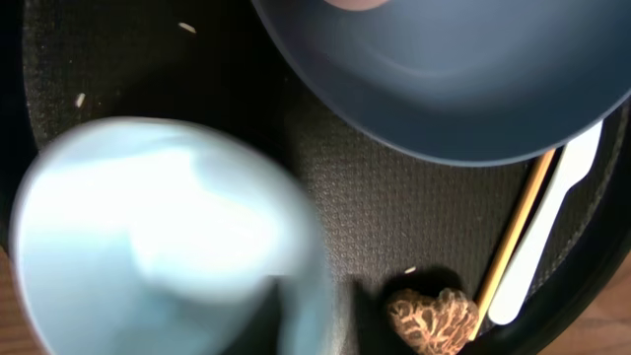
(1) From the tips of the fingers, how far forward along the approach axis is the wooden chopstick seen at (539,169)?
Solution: 4.0 inches
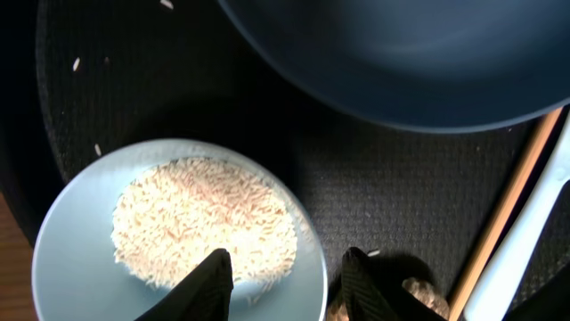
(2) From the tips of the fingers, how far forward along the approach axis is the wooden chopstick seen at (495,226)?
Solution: 2.2 inches
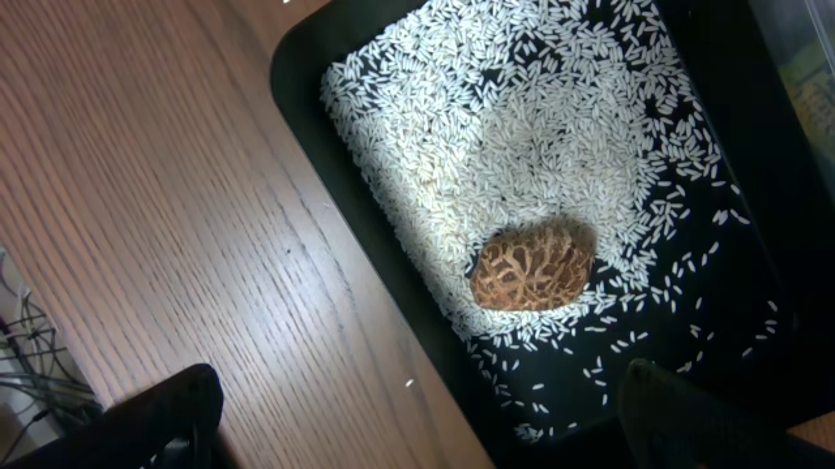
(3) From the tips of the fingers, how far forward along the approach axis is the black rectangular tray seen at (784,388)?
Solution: 3.7 inches
